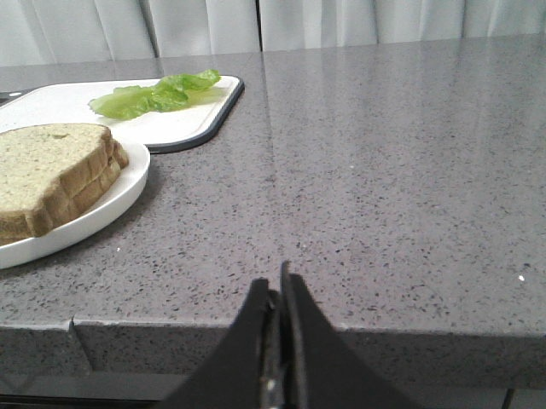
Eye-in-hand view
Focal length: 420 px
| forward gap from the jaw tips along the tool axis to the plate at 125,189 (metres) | 0.169 |
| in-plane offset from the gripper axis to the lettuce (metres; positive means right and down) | (-0.163, -0.003) |
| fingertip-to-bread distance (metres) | 0.224 |
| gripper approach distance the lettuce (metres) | 0.373 |
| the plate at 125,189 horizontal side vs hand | left |
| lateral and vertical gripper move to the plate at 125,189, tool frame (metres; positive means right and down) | (-0.102, 0.026) |
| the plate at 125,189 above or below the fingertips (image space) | above |
